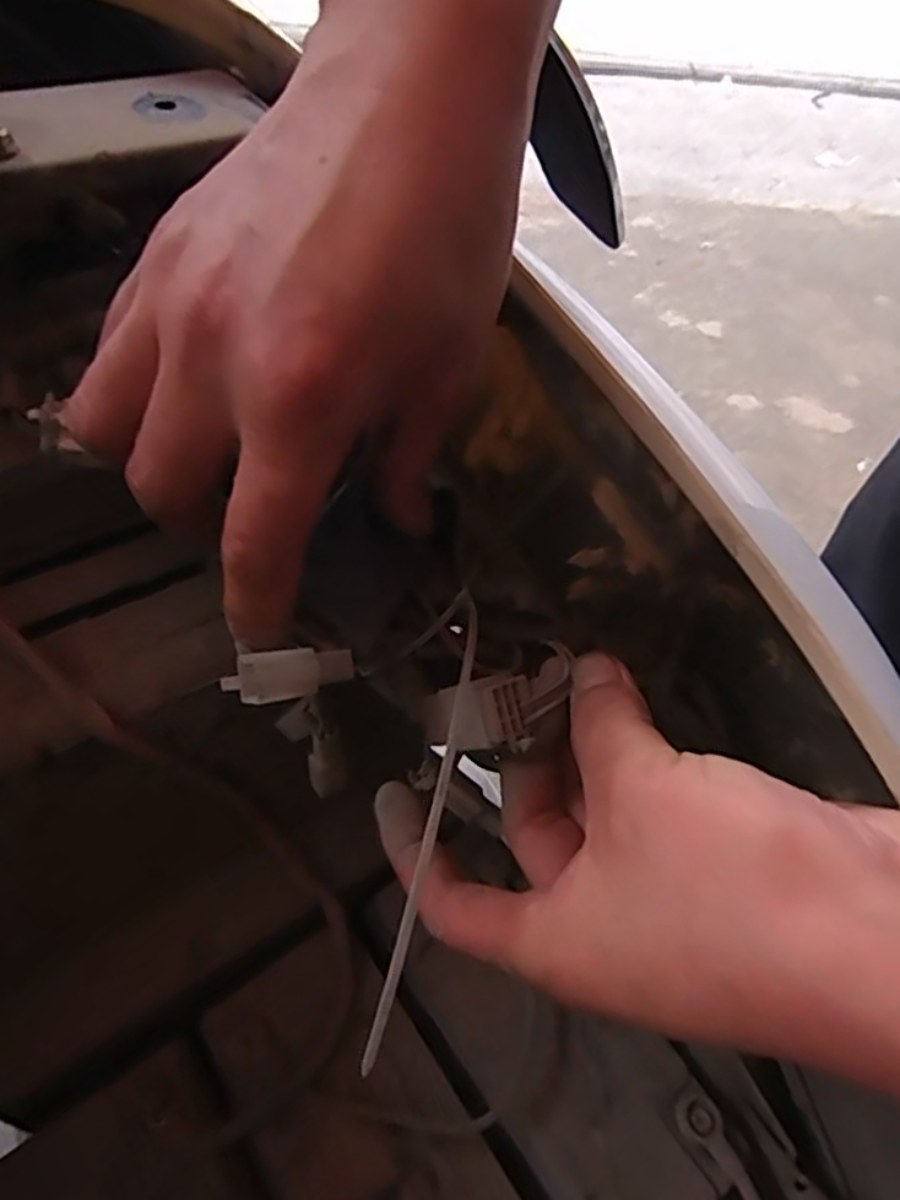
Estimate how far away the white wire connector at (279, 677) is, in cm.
20.2
